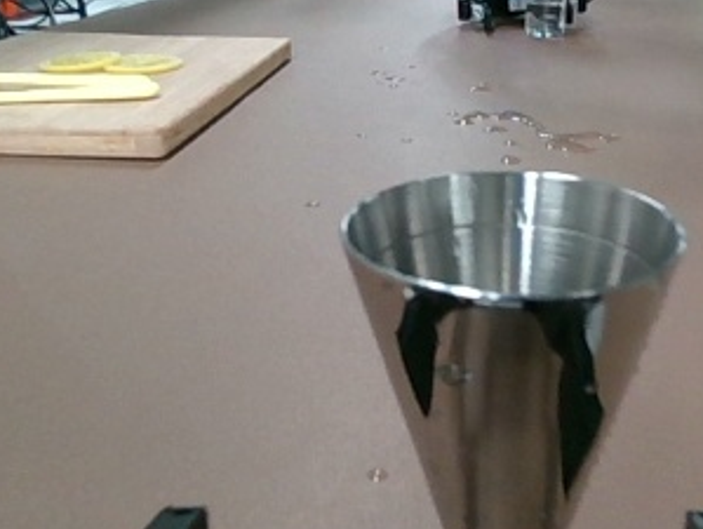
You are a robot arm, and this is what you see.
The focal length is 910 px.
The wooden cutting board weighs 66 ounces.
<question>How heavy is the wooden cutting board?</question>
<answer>66 ounces</answer>
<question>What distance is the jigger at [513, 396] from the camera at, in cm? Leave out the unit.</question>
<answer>10.9</answer>
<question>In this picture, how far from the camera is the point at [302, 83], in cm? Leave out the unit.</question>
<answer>74.7</answer>
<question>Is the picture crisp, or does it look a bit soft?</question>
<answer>It looks a bit soft and grainy, though the main shapes are easy to make out.</answer>
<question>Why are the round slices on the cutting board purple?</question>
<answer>They aren't purple; they're yellow.</answer>
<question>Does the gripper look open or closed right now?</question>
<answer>It looks open, with its two dark fingertips far apart at the bottom edge.</answer>
